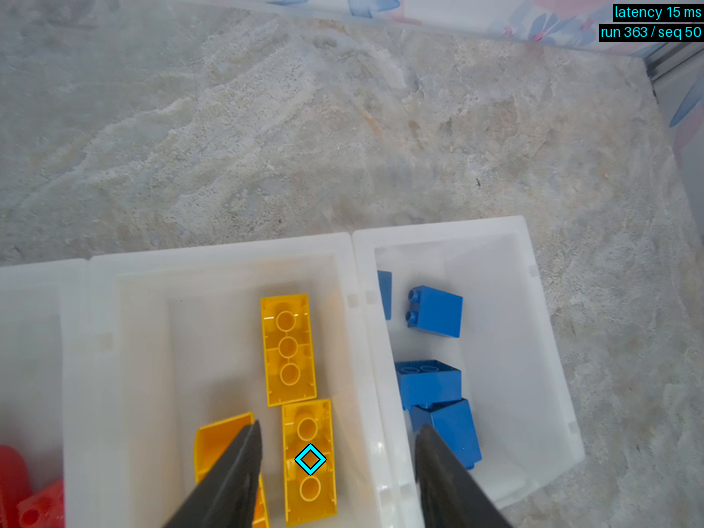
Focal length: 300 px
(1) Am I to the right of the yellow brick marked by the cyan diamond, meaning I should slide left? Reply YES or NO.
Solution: YES
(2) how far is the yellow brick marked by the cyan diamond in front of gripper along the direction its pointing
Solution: about 5.6 centimeters
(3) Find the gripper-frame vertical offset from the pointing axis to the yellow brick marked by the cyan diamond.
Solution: 9.5 centimeters down
